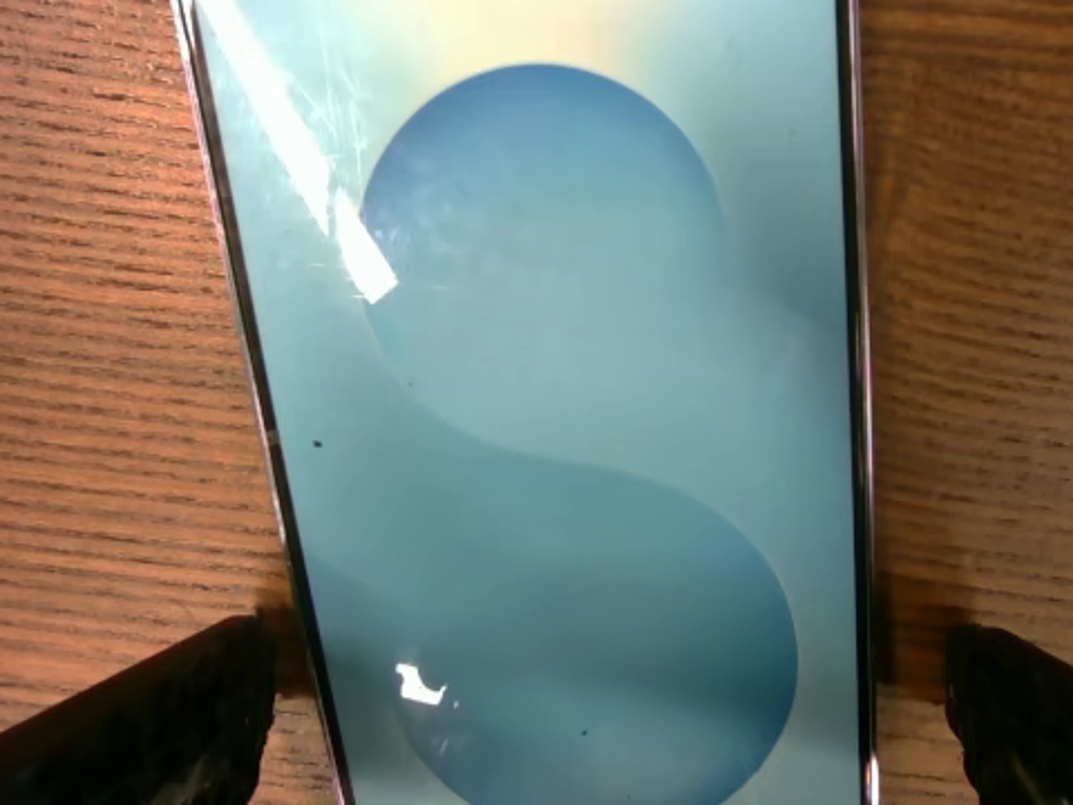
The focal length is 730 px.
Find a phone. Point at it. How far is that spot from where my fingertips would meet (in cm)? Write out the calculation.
Where the fingertips would meet: at (617, 661), depth ≈ 9.5 cm
Phone: at (537, 180), depth ≈ 8.3 cm
Ahead = object depth − fingertip depth = 8.3 − 9.5 = -1.2 cm
Right of the fingertips ≈ -0.9 cm
Down from the fingertips ≈ -5.9 cm
Distance = √(ahead² + right² + down²) = √((-1.2)² + (-0.9)² + (-5.9)²) = 6.1 cm
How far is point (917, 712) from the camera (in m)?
0.10
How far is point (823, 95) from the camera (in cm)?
8.2
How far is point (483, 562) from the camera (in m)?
0.09
